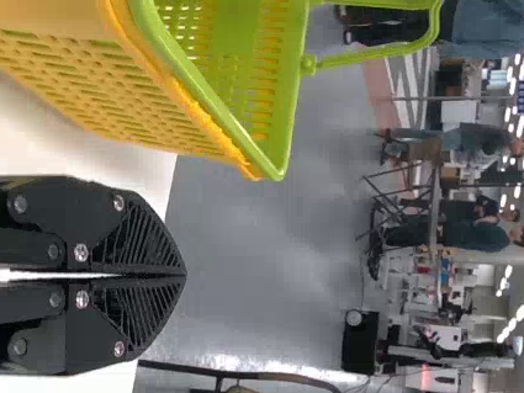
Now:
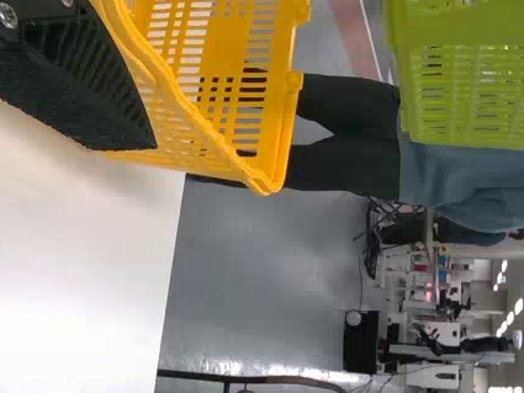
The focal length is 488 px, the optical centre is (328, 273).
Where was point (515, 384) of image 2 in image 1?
[515, 391]
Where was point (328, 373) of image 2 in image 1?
[326, 372]
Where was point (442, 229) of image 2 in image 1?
[446, 233]
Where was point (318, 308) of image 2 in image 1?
[318, 307]
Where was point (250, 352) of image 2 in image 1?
[247, 348]
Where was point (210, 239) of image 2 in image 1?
[210, 233]
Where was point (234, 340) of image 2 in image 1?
[231, 335]
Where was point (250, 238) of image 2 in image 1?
[252, 233]
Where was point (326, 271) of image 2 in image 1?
[327, 270]
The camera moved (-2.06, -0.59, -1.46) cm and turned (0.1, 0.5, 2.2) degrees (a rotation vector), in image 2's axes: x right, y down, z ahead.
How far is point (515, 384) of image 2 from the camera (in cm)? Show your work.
Same point in image 1: (515, 391)
Lens distortion: small
With the camera's turn undone = (515, 391) rotated by (-0.1, -0.5, -2.2) degrees = (515, 384)
Disparity in x = 515 - 515 = 0 px, too small to triangulate
Estimated depth ≈ 771.2 cm
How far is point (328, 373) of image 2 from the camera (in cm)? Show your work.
Same point in image 1: (326, 372)
Lens distortion: small
With the camera's turn undone = (326, 372) rotated by (-0.1, -0.5, -2.2) degrees = (326, 373)
Disparity in x = 326 - 328 = -2 px, too small to triangulate
Estimated depth ≈ 413.5 cm
